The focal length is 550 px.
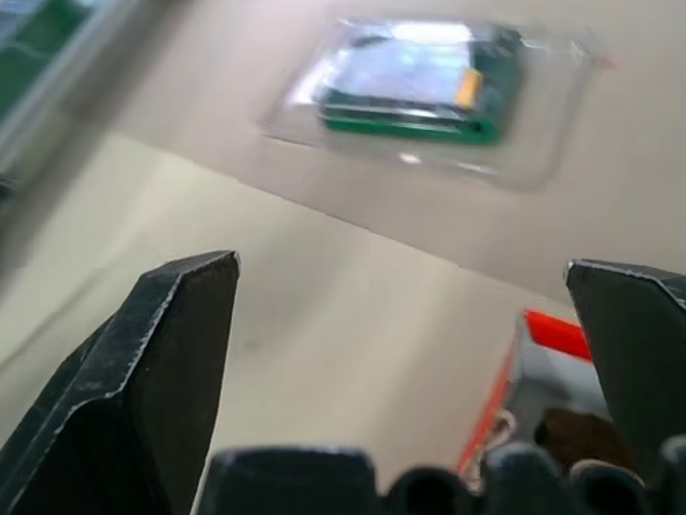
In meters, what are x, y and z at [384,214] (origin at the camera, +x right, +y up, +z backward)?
(0.028, 0.029, -0.363)

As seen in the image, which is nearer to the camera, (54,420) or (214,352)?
(54,420)

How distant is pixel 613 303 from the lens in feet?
0.282

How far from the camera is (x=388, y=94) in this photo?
406 millimetres

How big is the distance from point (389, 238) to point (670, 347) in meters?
0.283

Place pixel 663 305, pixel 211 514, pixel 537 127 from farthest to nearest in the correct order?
pixel 537 127
pixel 663 305
pixel 211 514

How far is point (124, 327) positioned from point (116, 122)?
0.487 m

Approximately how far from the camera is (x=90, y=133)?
0.501 m

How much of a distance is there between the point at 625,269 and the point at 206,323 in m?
0.066

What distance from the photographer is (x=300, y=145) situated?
42.3cm

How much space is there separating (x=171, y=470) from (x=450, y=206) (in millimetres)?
305

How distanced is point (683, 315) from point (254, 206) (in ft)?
1.160

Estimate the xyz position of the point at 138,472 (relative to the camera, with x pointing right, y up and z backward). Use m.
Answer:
(-0.023, -0.024, -0.063)

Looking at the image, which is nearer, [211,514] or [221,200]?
[211,514]

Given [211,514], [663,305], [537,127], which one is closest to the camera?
[211,514]

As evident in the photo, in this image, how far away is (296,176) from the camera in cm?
40.5

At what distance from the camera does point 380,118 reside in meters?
0.399

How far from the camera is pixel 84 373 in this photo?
0.062m

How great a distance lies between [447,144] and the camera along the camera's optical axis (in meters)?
0.384

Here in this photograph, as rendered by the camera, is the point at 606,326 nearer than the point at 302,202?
Yes

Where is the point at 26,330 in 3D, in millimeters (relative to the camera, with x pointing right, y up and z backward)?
(-222, -51, -390)

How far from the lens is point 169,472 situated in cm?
6.6

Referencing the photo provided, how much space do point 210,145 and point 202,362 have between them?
1.303 feet
